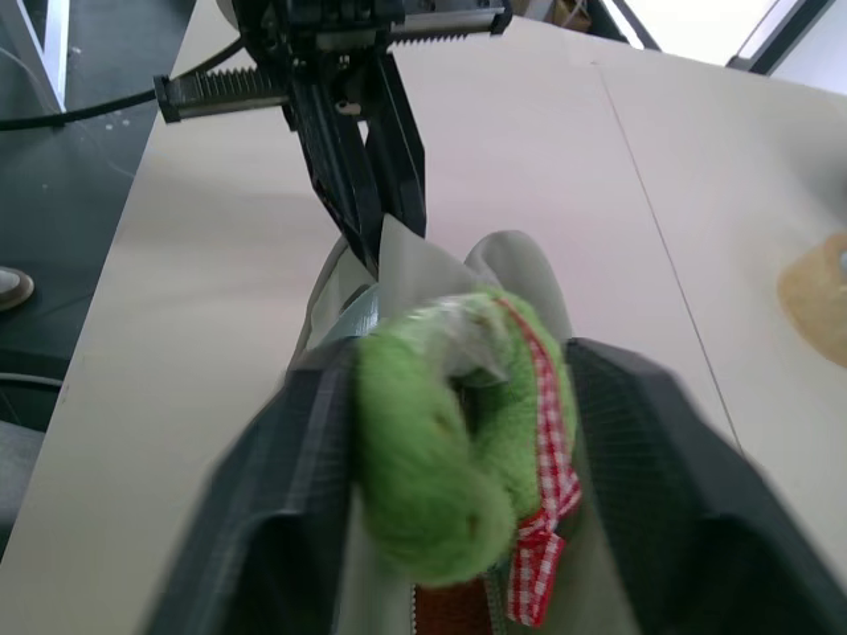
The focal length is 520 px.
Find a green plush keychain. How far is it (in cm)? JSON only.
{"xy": [463, 490], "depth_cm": 7.8}
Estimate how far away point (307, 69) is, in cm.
16.0
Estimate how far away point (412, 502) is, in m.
0.074
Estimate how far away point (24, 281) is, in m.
0.973
